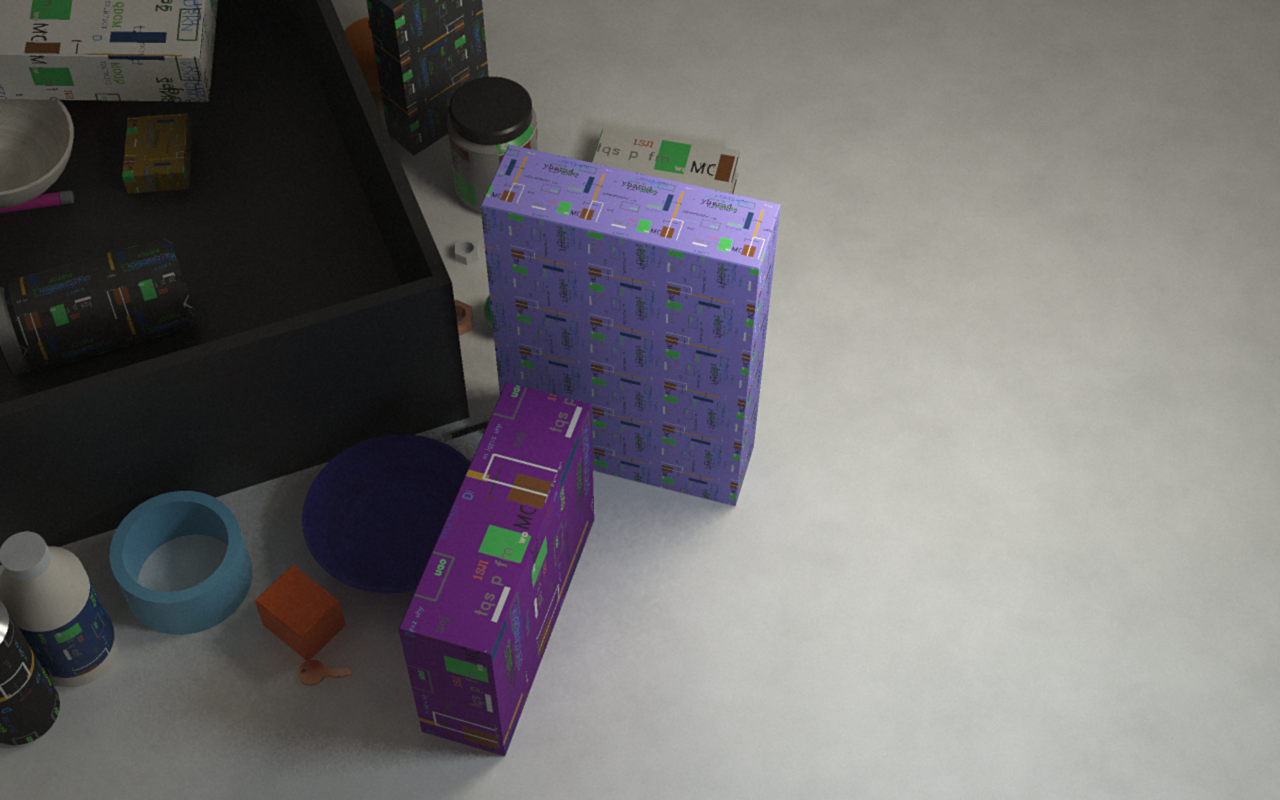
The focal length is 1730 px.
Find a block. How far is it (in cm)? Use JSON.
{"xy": [300, 613], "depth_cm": 123.3}
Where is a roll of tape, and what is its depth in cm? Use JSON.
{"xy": [163, 528], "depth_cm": 129.6}
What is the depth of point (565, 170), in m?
1.15
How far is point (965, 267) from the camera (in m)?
1.47
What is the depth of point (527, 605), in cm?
115.7
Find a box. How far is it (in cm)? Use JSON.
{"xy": [157, 153], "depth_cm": 150.6}
